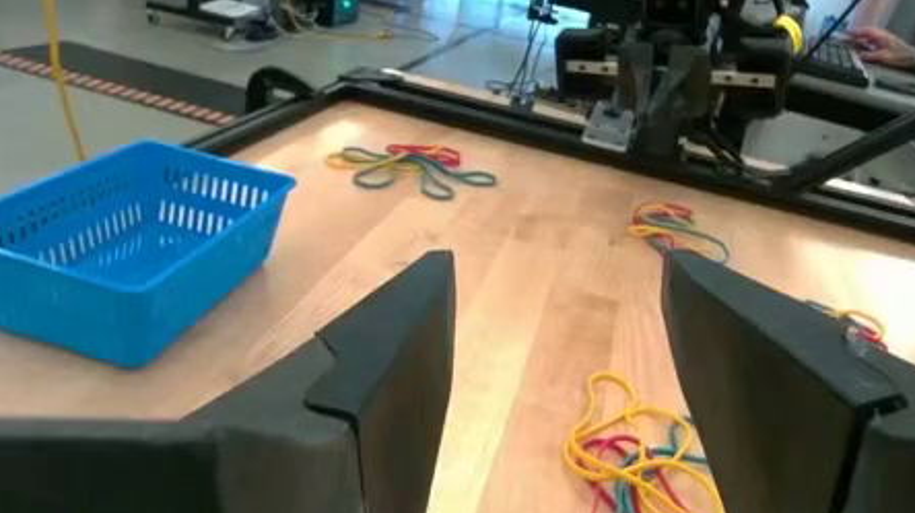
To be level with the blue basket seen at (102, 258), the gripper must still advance 25.6 centimeters.
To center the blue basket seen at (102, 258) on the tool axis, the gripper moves 24.7 centimeters to the left and 12.6 centimeters down.
